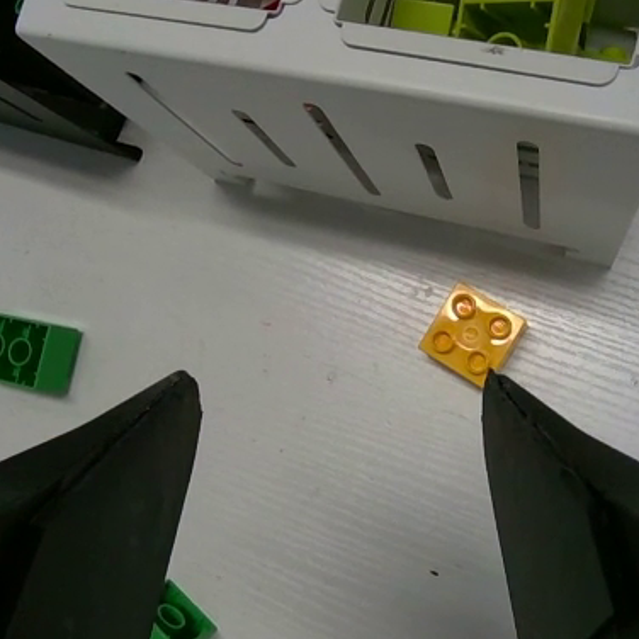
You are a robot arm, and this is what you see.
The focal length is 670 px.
### To center the gripper on the green lego @ (21, 352), go left or right?
left

### Looking at this frame, should the TCP go left to align with the yellow brick @ (475, 332)?
No

### if the hand moves 4 inches straight ahead, does it still fall short of the yellow brick @ (475, 332)
No

